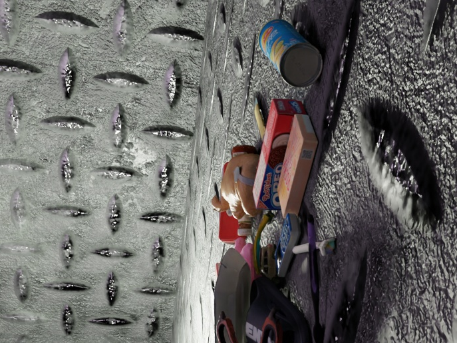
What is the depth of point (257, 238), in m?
1.189
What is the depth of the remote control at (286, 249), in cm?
105.4
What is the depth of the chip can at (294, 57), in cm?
103.3
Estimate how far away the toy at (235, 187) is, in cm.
132.7
